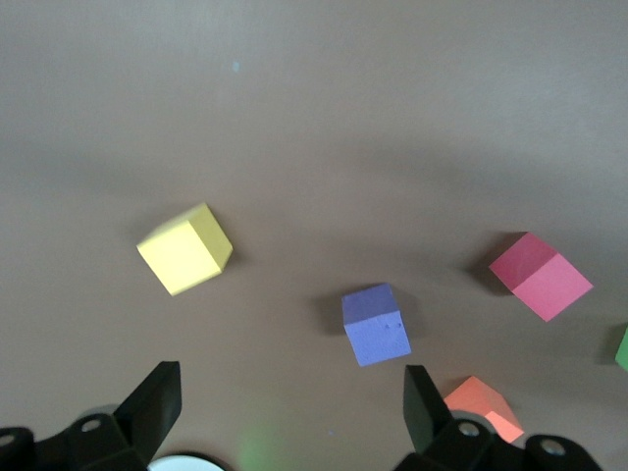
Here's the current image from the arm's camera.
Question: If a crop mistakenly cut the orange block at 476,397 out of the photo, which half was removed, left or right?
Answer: Right.

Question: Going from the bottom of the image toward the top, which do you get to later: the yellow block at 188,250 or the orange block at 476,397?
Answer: The yellow block.

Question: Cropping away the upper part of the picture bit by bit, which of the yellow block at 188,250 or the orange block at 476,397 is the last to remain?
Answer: The orange block.

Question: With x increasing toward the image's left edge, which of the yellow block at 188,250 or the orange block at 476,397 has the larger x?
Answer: The yellow block.

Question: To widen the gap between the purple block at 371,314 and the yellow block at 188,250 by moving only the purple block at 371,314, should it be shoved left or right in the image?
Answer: Right.

